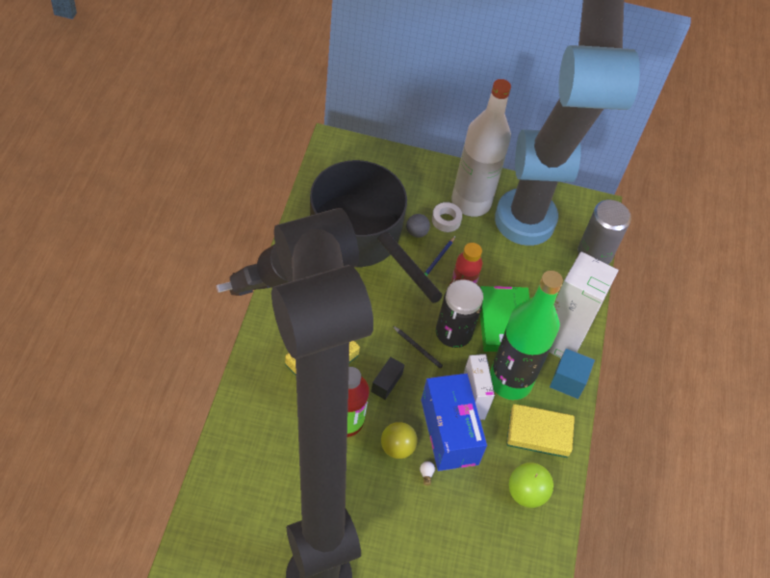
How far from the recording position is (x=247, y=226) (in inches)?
115.37

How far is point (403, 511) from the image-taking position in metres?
1.57

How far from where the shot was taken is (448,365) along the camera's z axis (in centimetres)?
171.8

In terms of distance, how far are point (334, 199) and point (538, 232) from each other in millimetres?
378

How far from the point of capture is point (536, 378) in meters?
1.66

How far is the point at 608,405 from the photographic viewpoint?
2720 mm

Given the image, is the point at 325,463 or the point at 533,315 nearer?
the point at 325,463

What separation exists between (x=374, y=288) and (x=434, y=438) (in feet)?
1.03

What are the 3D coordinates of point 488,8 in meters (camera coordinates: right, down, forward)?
(0.185, -0.502, 1.826)

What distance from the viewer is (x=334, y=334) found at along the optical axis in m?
0.97

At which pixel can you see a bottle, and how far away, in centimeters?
(526, 341), 154.2 centimeters

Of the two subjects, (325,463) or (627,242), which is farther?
(627,242)

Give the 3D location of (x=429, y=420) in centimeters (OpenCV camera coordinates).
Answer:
(7.1, 20.9, 162.8)

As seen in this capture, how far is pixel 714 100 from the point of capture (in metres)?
3.40

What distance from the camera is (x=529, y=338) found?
5.042 feet

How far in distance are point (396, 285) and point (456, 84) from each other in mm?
454

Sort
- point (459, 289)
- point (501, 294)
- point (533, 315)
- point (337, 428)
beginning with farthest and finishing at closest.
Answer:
point (501, 294) → point (459, 289) → point (533, 315) → point (337, 428)

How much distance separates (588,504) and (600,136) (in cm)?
100.2
